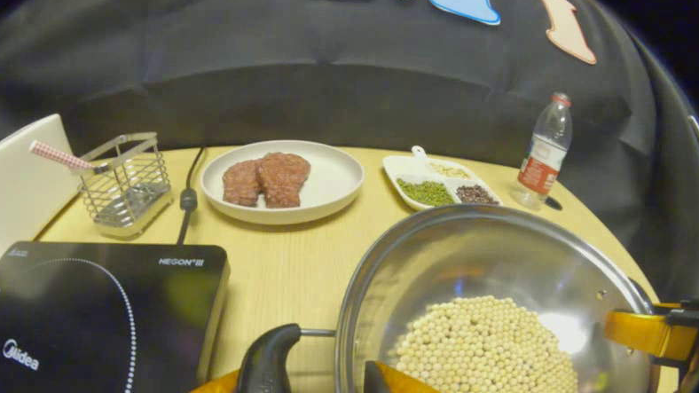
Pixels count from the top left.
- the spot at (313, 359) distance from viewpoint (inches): 7
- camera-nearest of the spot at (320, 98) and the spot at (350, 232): spot at (350, 232)
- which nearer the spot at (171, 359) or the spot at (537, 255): spot at (171, 359)
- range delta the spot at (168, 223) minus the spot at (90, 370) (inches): 9
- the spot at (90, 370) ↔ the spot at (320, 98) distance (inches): 21
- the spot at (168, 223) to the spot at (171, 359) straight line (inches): 9
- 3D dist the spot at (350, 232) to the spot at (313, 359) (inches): 7
